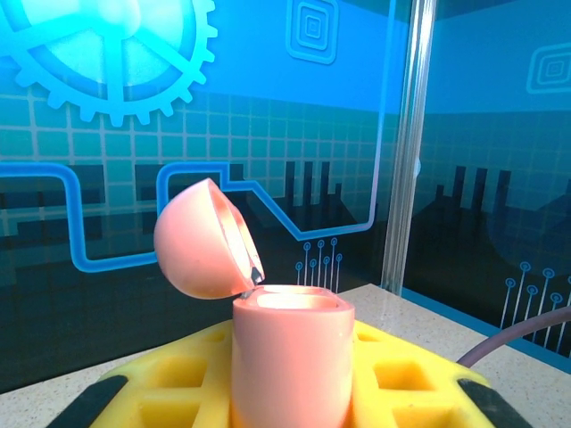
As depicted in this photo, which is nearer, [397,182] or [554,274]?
[554,274]

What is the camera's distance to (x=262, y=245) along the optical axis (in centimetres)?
64.5

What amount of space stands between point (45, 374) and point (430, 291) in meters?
0.740

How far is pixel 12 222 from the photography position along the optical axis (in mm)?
422

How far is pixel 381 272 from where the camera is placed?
0.865 meters

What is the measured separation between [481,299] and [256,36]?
65.8 cm

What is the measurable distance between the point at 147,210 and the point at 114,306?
0.149 m

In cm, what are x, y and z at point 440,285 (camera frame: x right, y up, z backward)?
(34.7, -16.2, -77.4)

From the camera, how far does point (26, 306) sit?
0.445 metres

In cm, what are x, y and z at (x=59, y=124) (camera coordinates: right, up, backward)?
(-28.4, 11.2, -43.2)

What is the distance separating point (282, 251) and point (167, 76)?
0.364 m

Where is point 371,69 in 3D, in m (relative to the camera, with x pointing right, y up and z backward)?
(0.178, 0.299, -0.715)

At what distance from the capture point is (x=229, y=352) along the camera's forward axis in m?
0.071

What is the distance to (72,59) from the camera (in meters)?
0.427

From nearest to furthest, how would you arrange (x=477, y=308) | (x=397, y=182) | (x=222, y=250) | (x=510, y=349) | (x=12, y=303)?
(x=222, y=250) < (x=12, y=303) < (x=510, y=349) < (x=477, y=308) < (x=397, y=182)

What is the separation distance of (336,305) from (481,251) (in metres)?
0.737

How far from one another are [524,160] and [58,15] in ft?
2.440

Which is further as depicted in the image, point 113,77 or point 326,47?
point 326,47

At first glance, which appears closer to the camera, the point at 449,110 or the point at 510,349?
the point at 510,349

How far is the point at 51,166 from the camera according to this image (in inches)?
17.11

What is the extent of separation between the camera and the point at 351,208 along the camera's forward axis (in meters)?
0.761

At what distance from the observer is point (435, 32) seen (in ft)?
2.400

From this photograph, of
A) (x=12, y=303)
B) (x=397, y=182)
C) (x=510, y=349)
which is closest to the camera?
(x=12, y=303)
